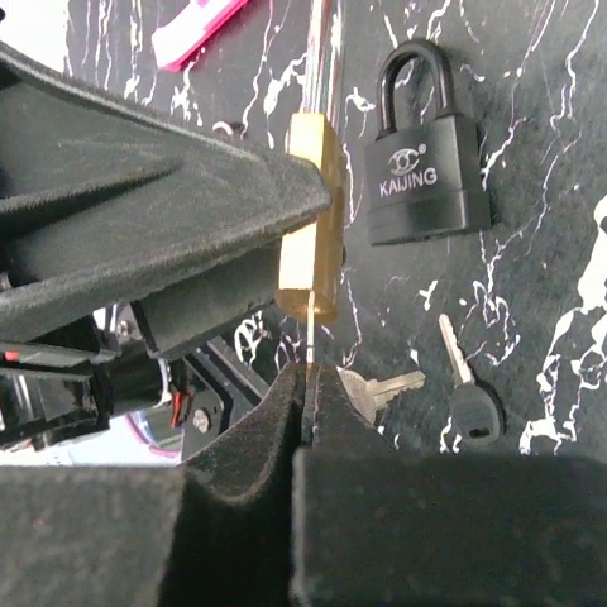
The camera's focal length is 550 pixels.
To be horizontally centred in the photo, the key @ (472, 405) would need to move left.
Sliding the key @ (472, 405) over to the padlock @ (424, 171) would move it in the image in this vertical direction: up.
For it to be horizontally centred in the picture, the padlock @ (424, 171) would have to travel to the left.
